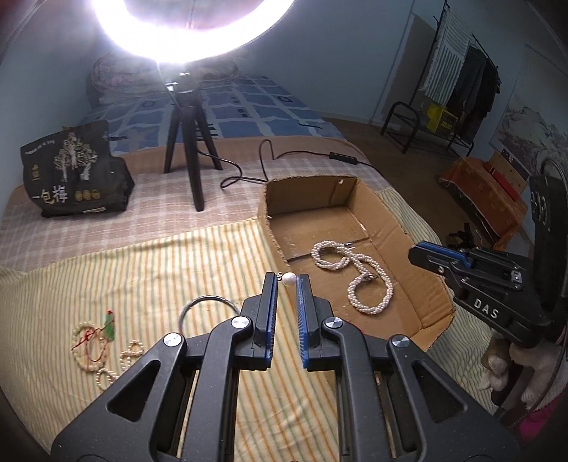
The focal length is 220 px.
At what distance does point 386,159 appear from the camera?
1375mm

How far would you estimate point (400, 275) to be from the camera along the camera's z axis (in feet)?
0.896

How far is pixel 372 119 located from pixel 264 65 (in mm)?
1173

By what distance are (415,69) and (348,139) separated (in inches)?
47.48

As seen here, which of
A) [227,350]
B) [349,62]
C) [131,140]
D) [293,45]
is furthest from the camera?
[349,62]

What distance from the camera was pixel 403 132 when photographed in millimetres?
1924

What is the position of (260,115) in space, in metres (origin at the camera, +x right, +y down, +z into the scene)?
(-0.081, -0.357, 0.653)

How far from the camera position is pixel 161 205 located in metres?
0.301

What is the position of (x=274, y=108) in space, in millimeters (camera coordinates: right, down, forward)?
(-39, -428, 731)

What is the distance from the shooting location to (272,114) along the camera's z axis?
0.672 m

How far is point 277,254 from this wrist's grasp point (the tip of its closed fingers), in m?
0.097

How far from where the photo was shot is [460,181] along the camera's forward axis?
1169 millimetres

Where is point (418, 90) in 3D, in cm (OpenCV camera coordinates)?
(109.8, -109.4, 129.8)

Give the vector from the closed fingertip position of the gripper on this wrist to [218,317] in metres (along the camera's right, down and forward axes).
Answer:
(-0.070, 0.064, 0.079)

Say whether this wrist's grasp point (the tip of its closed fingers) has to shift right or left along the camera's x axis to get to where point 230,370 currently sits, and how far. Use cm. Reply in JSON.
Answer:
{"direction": "left", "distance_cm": 1.6}

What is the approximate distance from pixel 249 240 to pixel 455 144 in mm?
3304

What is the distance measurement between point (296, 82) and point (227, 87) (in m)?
0.767

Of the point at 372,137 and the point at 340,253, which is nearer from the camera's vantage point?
the point at 340,253

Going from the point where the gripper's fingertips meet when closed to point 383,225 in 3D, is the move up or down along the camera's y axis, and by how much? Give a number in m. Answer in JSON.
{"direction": "up", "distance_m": 0.033}

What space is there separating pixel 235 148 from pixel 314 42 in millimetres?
1387

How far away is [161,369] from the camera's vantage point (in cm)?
5.0

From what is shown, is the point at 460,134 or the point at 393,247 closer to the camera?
the point at 393,247

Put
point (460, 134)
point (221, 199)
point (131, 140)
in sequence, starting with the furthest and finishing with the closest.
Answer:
point (460, 134) → point (131, 140) → point (221, 199)

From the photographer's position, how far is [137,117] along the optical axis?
0.534 metres

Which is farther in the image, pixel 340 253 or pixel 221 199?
pixel 221 199

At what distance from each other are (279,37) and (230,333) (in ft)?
5.386

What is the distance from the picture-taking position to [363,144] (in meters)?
1.461
